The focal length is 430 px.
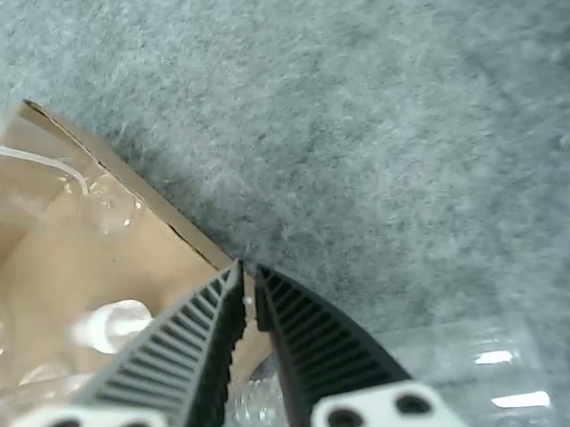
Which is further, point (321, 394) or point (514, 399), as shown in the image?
point (514, 399)

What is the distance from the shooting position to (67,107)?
9.02 inches

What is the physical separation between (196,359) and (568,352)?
0.15m

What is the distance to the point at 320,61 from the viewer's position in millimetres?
202

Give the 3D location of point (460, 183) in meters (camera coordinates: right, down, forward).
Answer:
(0.074, -0.013, 0.184)

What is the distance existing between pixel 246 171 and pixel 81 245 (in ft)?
0.31

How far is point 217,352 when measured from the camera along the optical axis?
0.328 ft

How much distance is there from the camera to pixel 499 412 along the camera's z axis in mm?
170

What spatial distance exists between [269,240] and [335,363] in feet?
0.37

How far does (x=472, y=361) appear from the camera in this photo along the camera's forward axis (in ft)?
0.57

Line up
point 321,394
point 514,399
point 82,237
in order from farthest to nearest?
point 82,237, point 514,399, point 321,394

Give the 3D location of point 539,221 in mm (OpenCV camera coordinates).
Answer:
(102, 3, 175)

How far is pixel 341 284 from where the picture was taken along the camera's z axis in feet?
0.62

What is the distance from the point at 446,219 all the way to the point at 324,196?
0.172 ft

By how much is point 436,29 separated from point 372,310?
5.03 inches

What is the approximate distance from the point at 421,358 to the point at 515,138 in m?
0.10

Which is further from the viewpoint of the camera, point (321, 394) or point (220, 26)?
point (220, 26)

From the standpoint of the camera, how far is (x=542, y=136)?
17.9cm

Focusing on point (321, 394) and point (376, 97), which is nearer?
point (321, 394)

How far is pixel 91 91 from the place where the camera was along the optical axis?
0.23 meters

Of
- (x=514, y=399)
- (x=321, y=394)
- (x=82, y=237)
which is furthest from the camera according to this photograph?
(x=82, y=237)

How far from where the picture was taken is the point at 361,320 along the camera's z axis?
185 mm

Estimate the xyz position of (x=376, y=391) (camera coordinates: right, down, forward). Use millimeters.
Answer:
(16, 32, 78)
